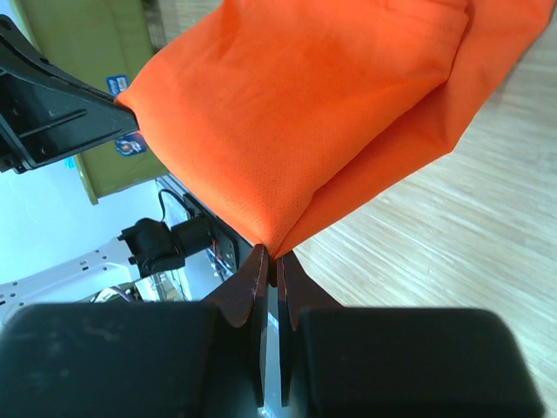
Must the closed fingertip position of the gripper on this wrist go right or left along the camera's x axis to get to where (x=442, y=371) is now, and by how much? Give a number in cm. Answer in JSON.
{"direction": "right", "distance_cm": 1.8}

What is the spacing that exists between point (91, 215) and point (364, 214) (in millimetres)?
723

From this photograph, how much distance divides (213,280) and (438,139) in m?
0.637

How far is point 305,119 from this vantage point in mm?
173

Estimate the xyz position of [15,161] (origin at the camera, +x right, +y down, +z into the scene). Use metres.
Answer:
(-0.189, -0.034, 0.240)

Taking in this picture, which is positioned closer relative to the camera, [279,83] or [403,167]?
[403,167]

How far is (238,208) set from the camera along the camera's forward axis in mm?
155

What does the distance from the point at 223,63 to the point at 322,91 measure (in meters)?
0.072

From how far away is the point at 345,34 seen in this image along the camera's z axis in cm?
20.7

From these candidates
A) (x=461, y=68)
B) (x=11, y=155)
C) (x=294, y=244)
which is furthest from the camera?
(x=11, y=155)

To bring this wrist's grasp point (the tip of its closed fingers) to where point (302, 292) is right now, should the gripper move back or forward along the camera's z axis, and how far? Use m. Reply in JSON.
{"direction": "back", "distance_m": 0.059}

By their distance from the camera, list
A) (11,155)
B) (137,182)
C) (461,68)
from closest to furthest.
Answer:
(461,68) → (11,155) → (137,182)

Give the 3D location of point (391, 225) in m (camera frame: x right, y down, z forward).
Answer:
(0.089, 0.014, 0.272)

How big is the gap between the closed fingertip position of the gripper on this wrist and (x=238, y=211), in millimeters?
24

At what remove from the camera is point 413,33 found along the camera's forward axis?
7.13 inches

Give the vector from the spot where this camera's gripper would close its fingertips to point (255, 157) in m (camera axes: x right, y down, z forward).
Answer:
(-0.009, -0.043, 0.016)

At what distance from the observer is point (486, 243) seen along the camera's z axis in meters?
0.211

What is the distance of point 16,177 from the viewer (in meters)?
0.675

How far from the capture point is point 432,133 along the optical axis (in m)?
0.189

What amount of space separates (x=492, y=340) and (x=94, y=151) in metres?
0.553

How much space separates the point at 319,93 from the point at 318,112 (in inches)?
0.72

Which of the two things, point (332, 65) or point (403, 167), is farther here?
point (332, 65)

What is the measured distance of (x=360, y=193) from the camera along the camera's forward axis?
16.5cm

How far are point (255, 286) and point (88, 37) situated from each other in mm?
486

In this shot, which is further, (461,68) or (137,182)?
(137,182)

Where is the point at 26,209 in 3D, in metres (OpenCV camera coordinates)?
(-0.533, 0.002, 0.710)

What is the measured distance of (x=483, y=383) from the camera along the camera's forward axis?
0.099 feet
